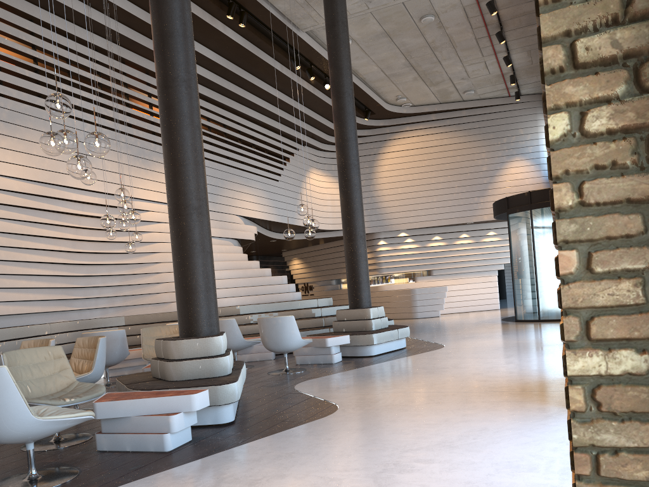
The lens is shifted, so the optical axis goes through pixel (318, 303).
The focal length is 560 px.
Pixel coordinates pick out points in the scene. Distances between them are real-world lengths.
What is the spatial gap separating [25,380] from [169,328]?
9.72 ft

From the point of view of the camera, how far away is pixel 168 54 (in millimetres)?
5013

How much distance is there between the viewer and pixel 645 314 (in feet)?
4.54

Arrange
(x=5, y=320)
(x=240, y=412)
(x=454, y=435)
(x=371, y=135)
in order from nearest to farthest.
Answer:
1. (x=454, y=435)
2. (x=240, y=412)
3. (x=5, y=320)
4. (x=371, y=135)

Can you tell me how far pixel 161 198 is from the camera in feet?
32.9

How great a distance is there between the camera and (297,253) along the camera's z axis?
20.7 meters

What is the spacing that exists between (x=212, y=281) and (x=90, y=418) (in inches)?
76.7

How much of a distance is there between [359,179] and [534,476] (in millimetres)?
6947

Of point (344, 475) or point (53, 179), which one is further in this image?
point (53, 179)

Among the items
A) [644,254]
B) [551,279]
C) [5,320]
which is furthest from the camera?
[551,279]

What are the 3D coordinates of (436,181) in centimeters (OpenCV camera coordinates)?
(352, -363, 1651)

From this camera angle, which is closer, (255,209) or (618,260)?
(618,260)

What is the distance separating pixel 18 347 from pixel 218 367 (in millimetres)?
4356

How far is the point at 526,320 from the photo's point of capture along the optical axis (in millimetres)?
12125

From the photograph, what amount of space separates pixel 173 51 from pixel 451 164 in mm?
12663

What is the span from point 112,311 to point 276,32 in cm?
597

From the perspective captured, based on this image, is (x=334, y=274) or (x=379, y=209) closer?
(x=379, y=209)

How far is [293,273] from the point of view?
21182 millimetres

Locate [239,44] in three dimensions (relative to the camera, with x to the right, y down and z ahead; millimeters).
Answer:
(-1472, -4845, 10446)

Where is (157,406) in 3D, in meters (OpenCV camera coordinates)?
(-1.15, 0.73, 4.00)

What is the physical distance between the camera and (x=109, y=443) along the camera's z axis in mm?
4045

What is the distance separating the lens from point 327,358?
7977 mm

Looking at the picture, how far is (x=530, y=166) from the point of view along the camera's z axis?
1599 cm
